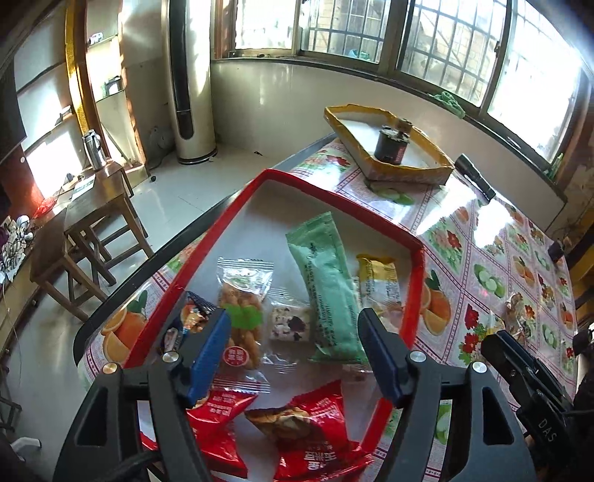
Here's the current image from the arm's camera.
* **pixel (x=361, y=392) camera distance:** 165 mm.
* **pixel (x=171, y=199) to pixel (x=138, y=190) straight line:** 398 mm.
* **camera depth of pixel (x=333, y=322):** 158 mm.
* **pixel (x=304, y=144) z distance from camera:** 1531 mm.
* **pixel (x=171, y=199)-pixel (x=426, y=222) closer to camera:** Pixel (x=426, y=222).
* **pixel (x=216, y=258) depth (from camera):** 202 mm.
